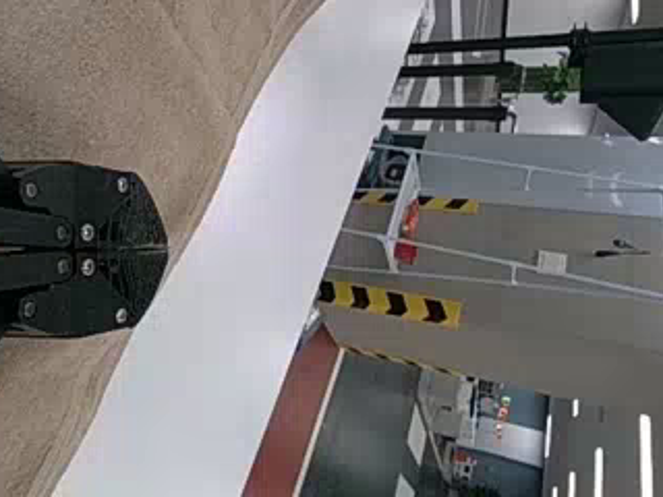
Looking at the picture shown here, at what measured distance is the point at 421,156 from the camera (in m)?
2.639

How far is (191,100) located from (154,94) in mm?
27

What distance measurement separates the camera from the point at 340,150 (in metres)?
0.525

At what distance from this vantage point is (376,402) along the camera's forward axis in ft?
14.063

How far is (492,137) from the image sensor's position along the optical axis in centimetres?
267.8

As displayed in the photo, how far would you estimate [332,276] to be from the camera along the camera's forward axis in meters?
2.393

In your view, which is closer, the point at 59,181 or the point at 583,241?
the point at 59,181

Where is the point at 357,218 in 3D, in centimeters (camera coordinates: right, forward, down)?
(14.4, 257.0, -17.2)

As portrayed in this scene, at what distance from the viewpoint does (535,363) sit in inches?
88.28

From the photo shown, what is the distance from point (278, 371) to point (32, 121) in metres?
0.317

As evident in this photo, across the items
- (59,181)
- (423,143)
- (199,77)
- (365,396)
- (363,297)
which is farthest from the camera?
(365,396)

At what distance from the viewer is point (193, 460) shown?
33.6 cm

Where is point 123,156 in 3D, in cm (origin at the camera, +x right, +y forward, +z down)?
(-11.1, 23.6, -4.9)

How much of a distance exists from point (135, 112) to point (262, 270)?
190 millimetres

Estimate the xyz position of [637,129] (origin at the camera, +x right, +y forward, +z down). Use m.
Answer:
(1.308, 1.952, -0.512)

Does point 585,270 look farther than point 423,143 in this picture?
No

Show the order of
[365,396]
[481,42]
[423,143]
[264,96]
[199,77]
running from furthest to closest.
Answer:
1. [365,396]
2. [423,143]
3. [481,42]
4. [264,96]
5. [199,77]

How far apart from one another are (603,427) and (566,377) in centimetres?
640.4

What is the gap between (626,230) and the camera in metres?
2.112

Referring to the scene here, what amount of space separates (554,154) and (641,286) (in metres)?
0.879

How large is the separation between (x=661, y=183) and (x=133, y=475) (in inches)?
105.18

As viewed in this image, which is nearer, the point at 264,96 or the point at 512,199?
the point at 264,96

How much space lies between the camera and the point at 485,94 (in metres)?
8.556
